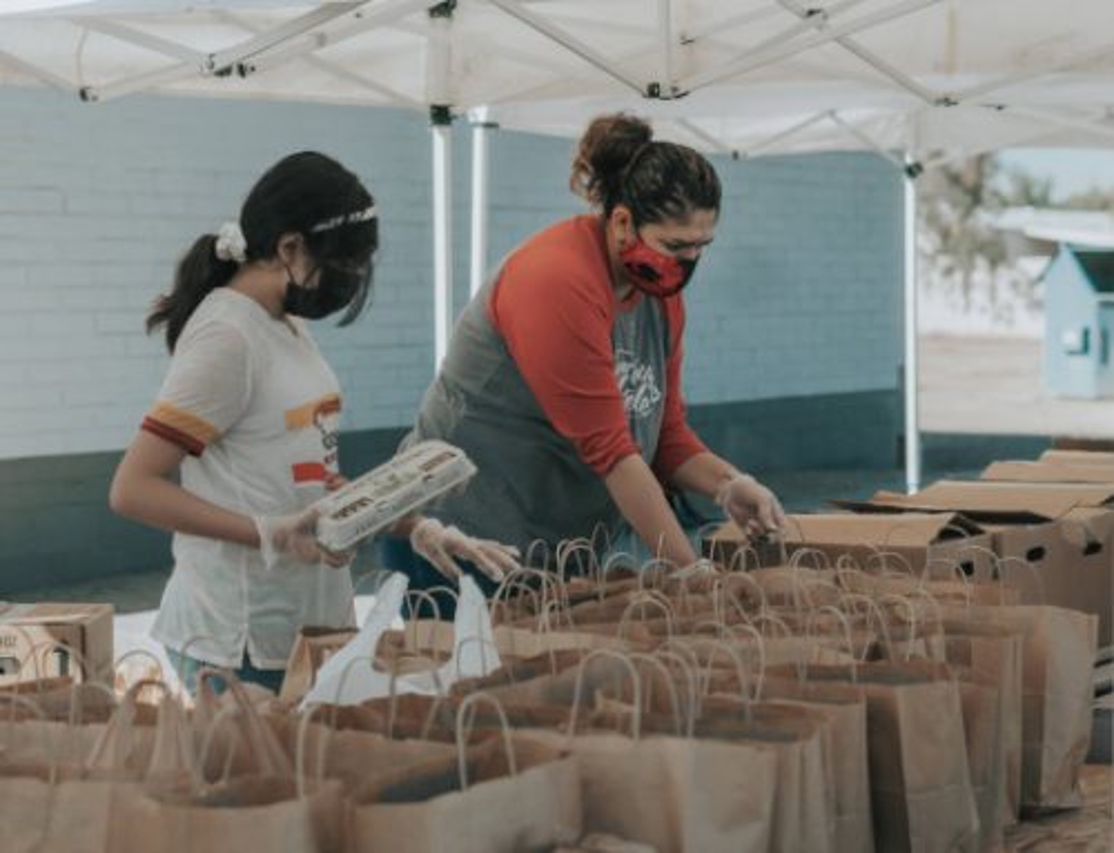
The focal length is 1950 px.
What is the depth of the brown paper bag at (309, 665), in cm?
264.1
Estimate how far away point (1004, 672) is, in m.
2.527
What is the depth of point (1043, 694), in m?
2.697
